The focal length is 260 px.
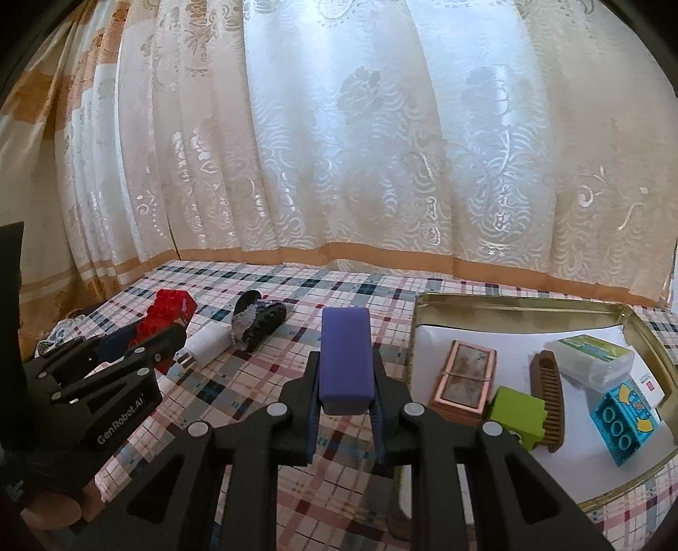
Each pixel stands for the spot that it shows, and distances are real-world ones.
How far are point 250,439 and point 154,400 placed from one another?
7.0cm

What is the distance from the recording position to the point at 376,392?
9.0 cm

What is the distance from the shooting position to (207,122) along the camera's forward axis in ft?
1.165

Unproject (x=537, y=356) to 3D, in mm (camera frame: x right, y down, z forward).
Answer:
(174, 58, 179)

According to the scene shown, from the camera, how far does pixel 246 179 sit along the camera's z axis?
0.378 metres

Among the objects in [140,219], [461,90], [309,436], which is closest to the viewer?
[309,436]

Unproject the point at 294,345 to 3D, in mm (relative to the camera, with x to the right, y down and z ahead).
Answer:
(-49, 55, 264)

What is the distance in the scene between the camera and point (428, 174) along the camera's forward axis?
28.9 cm

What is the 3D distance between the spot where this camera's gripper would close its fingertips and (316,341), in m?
0.142

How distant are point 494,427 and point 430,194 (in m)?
0.301

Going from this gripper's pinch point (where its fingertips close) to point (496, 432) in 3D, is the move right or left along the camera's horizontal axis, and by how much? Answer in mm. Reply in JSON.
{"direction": "right", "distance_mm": 47}

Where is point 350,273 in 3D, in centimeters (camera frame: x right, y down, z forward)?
(1.2, -2.8, 39.7)

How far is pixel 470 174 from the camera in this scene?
275 millimetres

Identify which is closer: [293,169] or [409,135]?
[409,135]

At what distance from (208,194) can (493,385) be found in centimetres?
52.9

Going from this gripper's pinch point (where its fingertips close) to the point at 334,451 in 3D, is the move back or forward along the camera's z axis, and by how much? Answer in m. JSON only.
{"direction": "forward", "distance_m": 0.028}

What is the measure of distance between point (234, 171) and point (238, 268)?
0.592 ft

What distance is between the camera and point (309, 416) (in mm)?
78

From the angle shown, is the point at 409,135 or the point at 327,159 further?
the point at 327,159

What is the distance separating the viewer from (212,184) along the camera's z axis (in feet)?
1.363

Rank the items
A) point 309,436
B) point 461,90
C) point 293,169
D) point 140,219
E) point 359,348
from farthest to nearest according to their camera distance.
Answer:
point 140,219 → point 293,169 → point 461,90 → point 359,348 → point 309,436

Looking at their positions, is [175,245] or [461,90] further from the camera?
[175,245]

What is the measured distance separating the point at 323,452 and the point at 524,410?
13.8 cm

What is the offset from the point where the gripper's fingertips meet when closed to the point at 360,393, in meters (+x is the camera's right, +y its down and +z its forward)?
(0.005, -0.001, -0.044)

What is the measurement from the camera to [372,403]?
0.291 feet

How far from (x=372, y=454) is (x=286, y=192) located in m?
0.355

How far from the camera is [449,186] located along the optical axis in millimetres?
296
